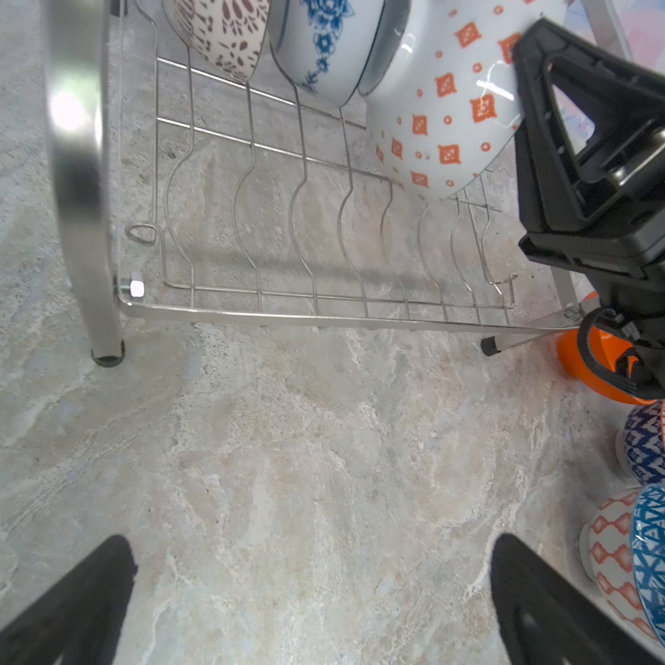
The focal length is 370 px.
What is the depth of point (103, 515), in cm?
18.0
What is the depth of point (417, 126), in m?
0.185
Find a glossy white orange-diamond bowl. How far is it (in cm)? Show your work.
Location: (433, 115)
Opposite edges: (395, 52), (518, 111)
Apparent span = √((518 − 395)² + (111 − 52)²) = 136 px
Actual span ≈ 6.3 cm
Distance from the camera = focal length × actual span / apparent span = 370 × 6.3 / 136 = 17.1 cm
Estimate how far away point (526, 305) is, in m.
0.387
